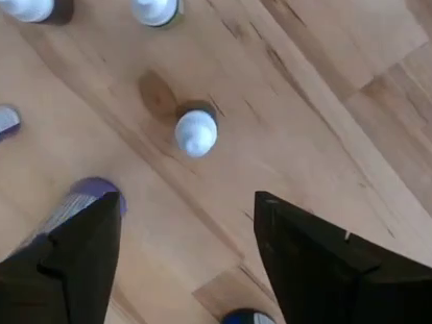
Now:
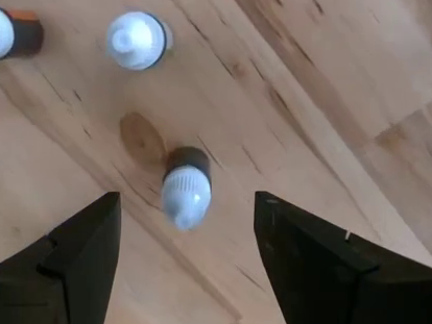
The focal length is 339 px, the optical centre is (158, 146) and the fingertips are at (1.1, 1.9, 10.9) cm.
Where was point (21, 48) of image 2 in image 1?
[58, 14]
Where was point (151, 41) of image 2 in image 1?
out of view
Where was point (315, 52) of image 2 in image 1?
[305, 14]
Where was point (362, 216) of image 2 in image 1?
[352, 161]
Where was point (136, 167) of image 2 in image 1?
[153, 120]
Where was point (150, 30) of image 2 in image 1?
out of view
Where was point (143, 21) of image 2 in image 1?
out of view
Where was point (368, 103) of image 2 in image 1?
[353, 58]
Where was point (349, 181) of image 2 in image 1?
[339, 129]
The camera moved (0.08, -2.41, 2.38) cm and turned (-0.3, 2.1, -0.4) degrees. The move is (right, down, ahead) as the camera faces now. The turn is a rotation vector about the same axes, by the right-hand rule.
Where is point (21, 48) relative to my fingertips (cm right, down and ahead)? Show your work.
Match in image 1: (58, 14)
Lens distortion: small
Corrected for the turn = (58, 14) rotated by (0.3, -2.1, 0.4) degrees = (45, 10)
Shift in y = 10 - 48 = -38 px
Pixels from centre = 10 - 146 = -136 px
Depth = (focal length · move down - pixels from centre · move ahead) / shift = (339 · (-2.41) - (-136) · 2.38) / (-38) = (-816.99 - (-323.68)) / (-38) = -493.31 / (-38) = 13.0 cm
Right of the camera = (x - centre x) · depth / focal length = (21 - 158) · 13.0 / 339 = -5.3 cm
Down from the camera = (y - centre y) · depth / focal length = (48 - 146) · 13.0 / 339 = -3.8 cm
From the fingertips = (right, down, depth) - fingertips = (-5.3, -3.8, 13.0) - (1.1, 1.9, 10.9) = (-6.4, -5.7, 2.1) cm
If I closed now, would that point be between the fingertips? no
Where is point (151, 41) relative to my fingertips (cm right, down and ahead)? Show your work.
Match in image 1: out of view, so can't triangulate
Depth ≈ 9.7 cm
Right of the camera = (x - centre x) · depth / focal length = (151 - 158) · 9.7 / 339 = -0.2 cm
Down from the camera = (y - centre y) · depth / focal length = (41 - 146) · 9.7 / 339 = -3.0 cm
From the fingertips = (right, down, depth) - fingertips = (-0.2, -3.0, 9.7) - (1.1, 1.9, 10.9) = (-1.3, -4.9, -1.2) cm
If I closed now, would that point be between the fingertips? no
